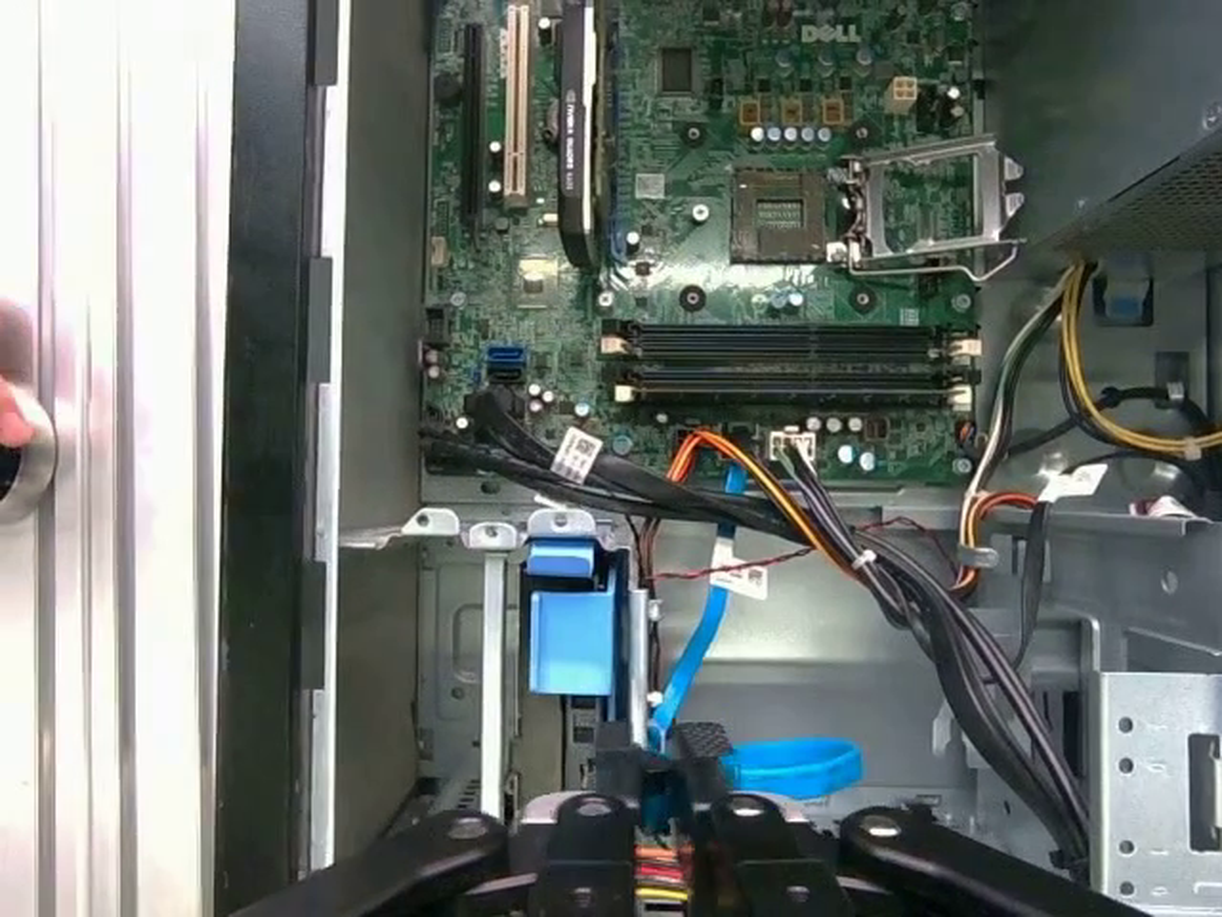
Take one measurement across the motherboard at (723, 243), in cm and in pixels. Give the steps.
Actual span: about 22.1 cm
Opposite edges: (428, 243), (921, 243)
Apparent span = 921 - 428 = 493 px
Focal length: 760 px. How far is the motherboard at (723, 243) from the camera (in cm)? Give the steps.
Depth = focal length * actual span / apparent span = 760 * 22.1 / 493 = 34.1 cm
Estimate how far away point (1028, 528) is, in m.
0.270
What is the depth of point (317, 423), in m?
0.190
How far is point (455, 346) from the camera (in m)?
0.343
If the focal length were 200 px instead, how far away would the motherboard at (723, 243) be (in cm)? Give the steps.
Depth = focal length * actual span / apparent span = 200 * 22.1 / 493 = 9.0 cm
